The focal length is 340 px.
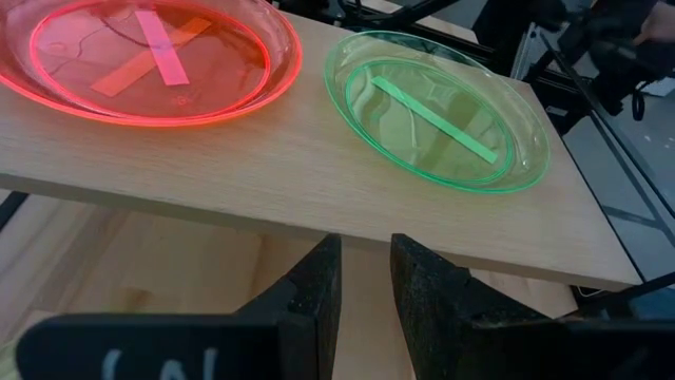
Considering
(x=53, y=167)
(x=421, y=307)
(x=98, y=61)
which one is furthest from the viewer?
(x=98, y=61)

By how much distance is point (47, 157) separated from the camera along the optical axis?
13.9 centimetres

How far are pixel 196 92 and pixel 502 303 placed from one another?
17.8cm

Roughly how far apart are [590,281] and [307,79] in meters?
0.200

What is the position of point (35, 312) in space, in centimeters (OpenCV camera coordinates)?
(-20.1, 7.8, 22.3)

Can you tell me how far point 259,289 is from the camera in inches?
10.77

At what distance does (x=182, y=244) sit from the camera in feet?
0.914

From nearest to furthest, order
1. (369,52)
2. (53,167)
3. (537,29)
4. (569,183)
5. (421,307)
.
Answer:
1. (421,307)
2. (53,167)
3. (569,183)
4. (369,52)
5. (537,29)

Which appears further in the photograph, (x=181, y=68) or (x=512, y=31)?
(x=512, y=31)

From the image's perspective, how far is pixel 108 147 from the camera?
149 mm

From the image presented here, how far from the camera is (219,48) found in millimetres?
210

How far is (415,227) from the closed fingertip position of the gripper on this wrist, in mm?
65

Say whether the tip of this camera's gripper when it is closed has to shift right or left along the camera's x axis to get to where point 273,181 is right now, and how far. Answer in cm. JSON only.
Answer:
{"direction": "left", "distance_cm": 4.2}

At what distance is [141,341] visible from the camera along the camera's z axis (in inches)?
1.33

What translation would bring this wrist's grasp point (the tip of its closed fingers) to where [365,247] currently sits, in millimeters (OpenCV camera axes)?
(2, 6, 52)

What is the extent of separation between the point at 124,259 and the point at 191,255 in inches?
1.85

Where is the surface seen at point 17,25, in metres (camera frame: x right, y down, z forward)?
(-0.158, -0.082, 0.166)

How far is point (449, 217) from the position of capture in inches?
7.03

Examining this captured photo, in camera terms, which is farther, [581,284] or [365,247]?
[581,284]

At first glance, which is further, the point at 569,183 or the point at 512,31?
the point at 512,31

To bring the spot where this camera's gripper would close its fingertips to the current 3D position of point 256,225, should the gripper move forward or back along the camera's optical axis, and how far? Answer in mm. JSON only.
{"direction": "forward", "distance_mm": 42}

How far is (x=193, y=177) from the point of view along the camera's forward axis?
0.152 meters

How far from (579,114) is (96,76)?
79.9 cm

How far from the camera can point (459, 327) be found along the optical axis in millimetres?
60

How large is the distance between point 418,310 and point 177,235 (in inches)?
9.92

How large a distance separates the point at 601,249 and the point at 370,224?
0.143m

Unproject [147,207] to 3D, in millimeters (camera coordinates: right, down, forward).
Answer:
(-82, 6, 144)
